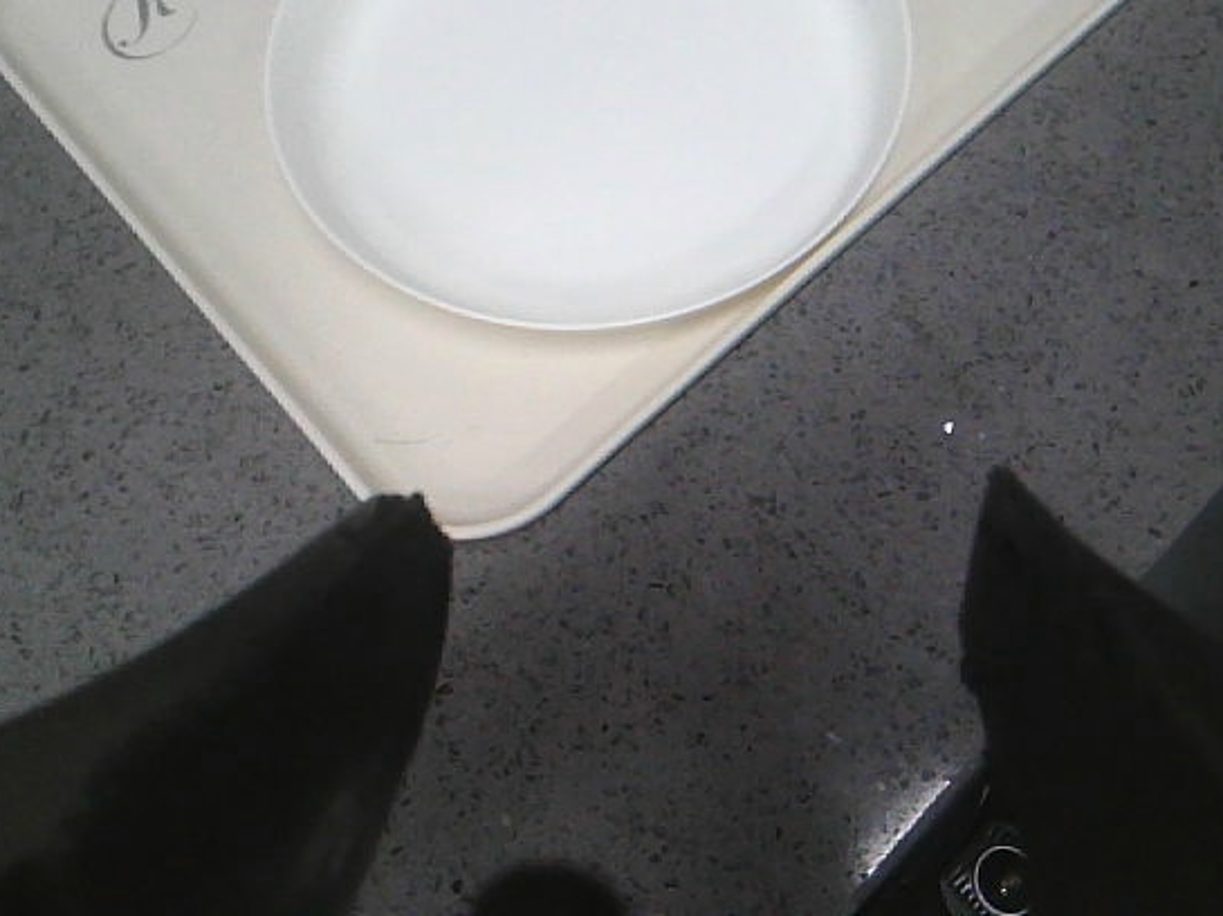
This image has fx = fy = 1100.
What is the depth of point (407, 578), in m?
0.102
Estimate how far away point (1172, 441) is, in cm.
28.6
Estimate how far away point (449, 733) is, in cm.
25.8
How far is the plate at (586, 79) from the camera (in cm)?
31.4
